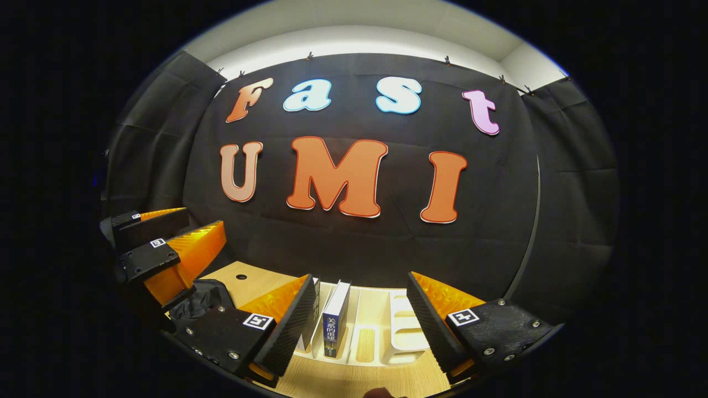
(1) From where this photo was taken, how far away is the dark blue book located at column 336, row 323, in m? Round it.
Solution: 0.23
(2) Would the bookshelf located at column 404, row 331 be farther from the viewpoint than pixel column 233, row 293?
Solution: no
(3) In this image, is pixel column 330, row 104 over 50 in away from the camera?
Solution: no
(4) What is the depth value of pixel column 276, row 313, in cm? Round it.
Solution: 8
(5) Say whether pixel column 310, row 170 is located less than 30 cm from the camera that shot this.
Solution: no
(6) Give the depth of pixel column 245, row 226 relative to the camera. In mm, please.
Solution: 695
